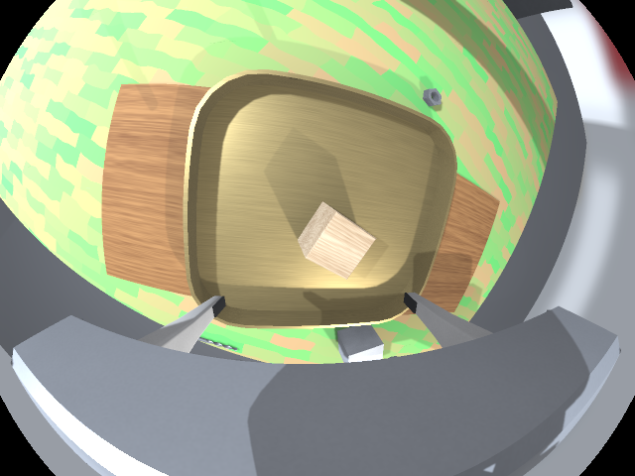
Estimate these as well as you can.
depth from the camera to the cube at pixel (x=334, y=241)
The cube at pixel (x=334, y=241) sits about 16.9 cm away.

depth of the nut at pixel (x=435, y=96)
The nut at pixel (x=435, y=96) sits about 18.8 cm away.

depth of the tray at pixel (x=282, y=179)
The tray at pixel (x=282, y=179) sits about 18.6 cm away.

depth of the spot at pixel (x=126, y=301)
The spot at pixel (x=126, y=301) sits about 18.7 cm away.

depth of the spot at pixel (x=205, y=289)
The spot at pixel (x=205, y=289) sits about 20.1 cm away.

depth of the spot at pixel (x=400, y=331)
The spot at pixel (x=400, y=331) sits about 30.1 cm away.

